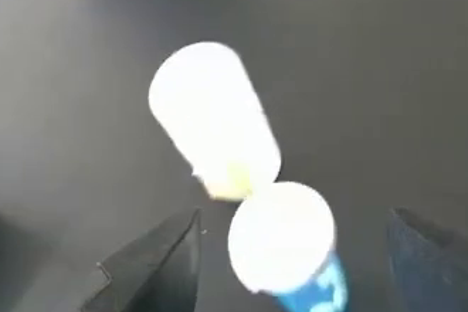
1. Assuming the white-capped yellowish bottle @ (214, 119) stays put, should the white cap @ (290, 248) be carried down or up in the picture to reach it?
up
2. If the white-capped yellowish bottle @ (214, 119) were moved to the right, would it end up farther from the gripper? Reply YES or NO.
NO
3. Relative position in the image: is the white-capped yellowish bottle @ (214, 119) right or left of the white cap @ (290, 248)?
left
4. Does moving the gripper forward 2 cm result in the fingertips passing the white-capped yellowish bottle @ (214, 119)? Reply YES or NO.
NO
